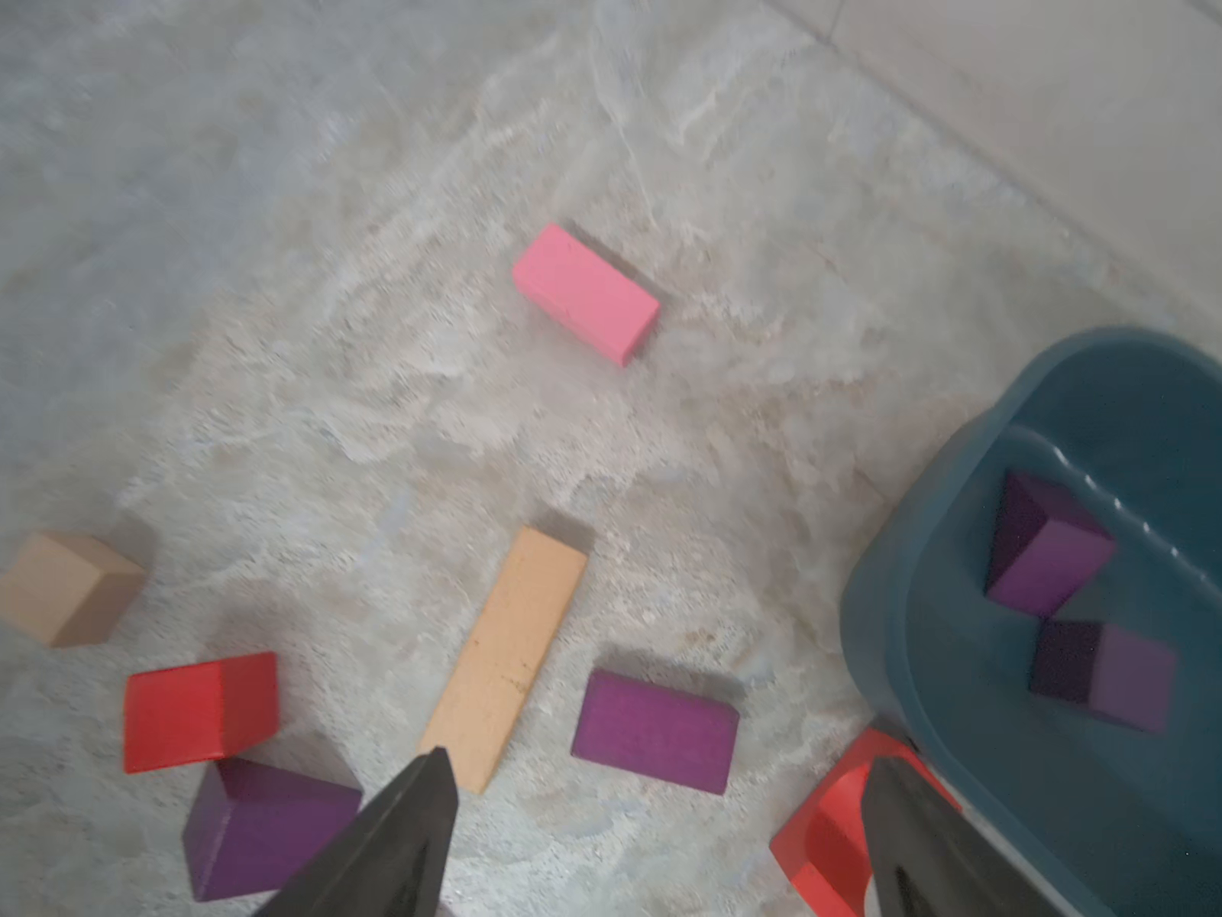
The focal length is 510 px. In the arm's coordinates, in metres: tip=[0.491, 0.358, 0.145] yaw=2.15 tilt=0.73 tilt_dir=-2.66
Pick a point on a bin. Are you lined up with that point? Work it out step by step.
Bin: pixel (898, 571)
Spot straight below the gripper: (643, 690)
Offset right in the picture ≈ 0.076 m
Offset up in the picture ≈ 0.038 m
Picture right, in the arm's axes = (cos(yaw), sin(yaw)) = (cos(2.15), sin(2.15)) = (-0.547, 0.837)
Picture up, in the arm's axes = (-sin(yaw), cos(yaw)) = (-0.837, -0.547)
Move = offset right · picture right + offset up · picture up = 0.076 · (-0.547, 0.837) + 0.038 · (-0.837, -0.547) = (-0.073, 0.043) m
New position = tip + move = (0.491, 0.358) + (-0.073, 0.043) = (0.418, 0.401) m
Distance to move = √((-0.073)² + 0.043²) = 0.085 m
Lined up (within 0.02 m)? 0.085 ≥ 0.02, so no
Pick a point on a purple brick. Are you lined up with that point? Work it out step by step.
Purple brick: pixel (655, 730)
Spot straight below the gripper: (643, 690)
Offset right in the picture ≈ 0.005 m
Offset up in the picture ≈ -0.014 m
Picture right, in the arm's axes = (cos(yaw), sin(yaw)) = (cos(2.15), sin(2.15)) = (-0.547, 0.837)
Picture up, in the arm's axes = (-sin(yaw), cos(yaw)) = (-0.837, -0.547)
Move = offset right · picture right + offset up · picture up = 0.005 · (-0.547, 0.837) + (-0.014) · (-0.837, -0.547) = (0.009, 0.012) m
New position = tip + move = (0.491, 0.358) + (0.009, 0.012) = (0.500, 0.370) m
Distance to move = √(0.009² + 0.012²) = 0.015 m
Lined up (within 0.02 m)? 0.015 < 0.02, so yes
